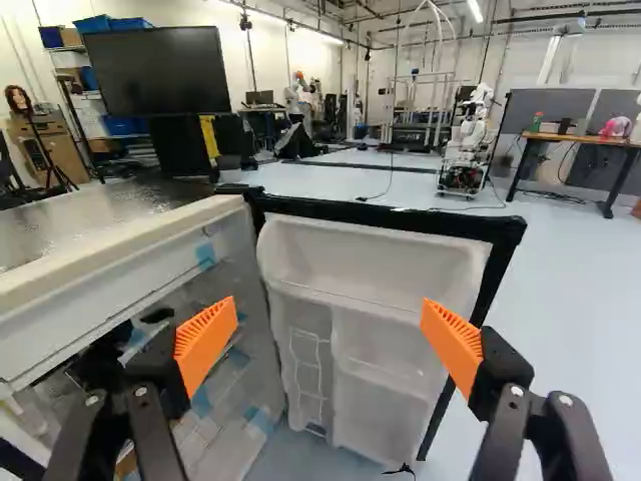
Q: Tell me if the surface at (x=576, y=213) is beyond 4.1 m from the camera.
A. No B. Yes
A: A
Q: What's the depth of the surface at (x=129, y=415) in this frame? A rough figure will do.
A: 0.1 m
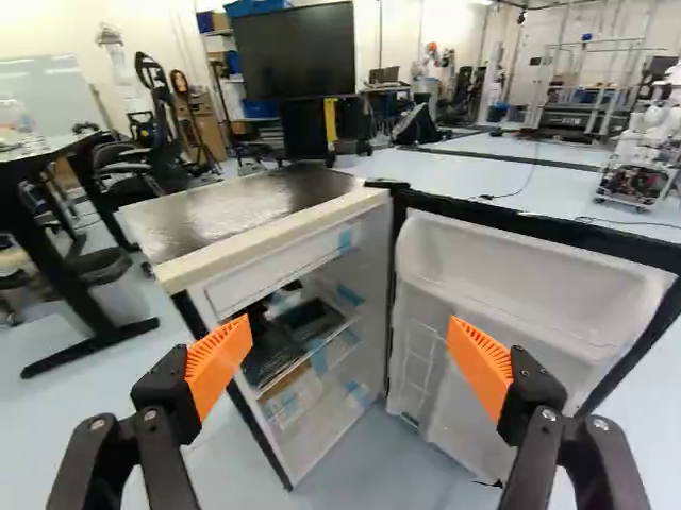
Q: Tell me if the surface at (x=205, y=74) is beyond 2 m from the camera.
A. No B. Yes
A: B
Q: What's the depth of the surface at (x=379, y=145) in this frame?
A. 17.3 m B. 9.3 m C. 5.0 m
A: C
